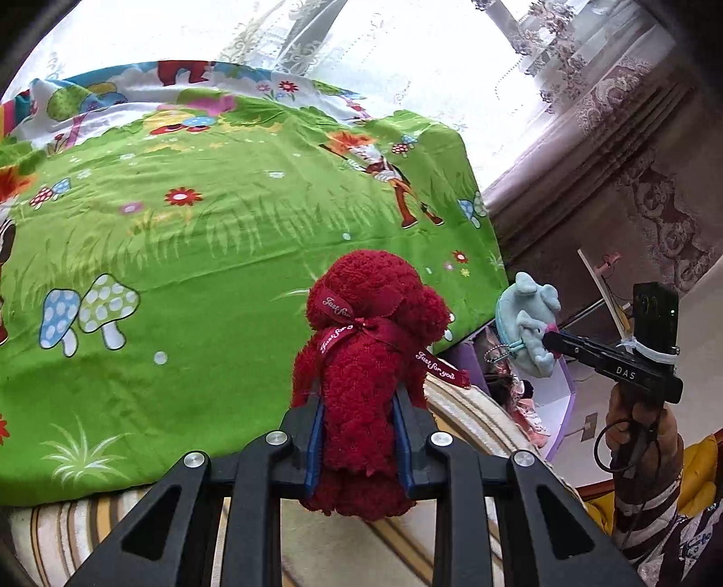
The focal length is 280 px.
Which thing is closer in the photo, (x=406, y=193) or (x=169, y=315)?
(x=169, y=315)

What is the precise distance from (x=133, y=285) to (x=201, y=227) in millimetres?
87

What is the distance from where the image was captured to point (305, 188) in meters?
0.326

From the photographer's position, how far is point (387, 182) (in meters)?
0.428

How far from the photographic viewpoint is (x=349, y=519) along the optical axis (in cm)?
12.2

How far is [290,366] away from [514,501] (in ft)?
0.598

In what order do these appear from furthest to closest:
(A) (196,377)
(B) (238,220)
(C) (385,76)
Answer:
(C) (385,76)
(B) (238,220)
(A) (196,377)

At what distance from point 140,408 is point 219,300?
10.7cm

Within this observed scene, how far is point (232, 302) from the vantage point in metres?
0.210

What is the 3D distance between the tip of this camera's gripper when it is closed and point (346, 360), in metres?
0.031

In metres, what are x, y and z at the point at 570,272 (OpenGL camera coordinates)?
(1.451, 0.266, -1.464)

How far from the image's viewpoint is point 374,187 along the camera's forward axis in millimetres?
409

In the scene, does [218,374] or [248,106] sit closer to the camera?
[218,374]

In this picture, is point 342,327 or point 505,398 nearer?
point 342,327

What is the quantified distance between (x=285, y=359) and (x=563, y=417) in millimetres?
512

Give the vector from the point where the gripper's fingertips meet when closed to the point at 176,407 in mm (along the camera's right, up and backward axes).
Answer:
(-120, -30, -21)

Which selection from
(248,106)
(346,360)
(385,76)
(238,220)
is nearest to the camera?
(346,360)

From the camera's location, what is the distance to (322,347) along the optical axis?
0.112 meters

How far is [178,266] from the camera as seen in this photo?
19.9cm

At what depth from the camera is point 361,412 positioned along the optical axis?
93 mm

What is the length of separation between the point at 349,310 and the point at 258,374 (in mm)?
115

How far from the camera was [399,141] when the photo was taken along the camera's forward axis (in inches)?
18.80

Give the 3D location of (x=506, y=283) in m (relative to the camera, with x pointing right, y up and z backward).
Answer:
(0.277, 0.051, -0.458)

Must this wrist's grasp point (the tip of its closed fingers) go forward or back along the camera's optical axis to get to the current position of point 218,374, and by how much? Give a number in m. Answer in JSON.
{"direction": "forward", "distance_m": 0.048}

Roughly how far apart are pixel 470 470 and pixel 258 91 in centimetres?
64.0

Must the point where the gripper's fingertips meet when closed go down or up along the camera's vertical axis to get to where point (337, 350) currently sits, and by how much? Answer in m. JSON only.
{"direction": "up", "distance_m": 0.019}

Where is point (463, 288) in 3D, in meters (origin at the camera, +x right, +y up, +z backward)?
(0.156, 0.033, -0.382)
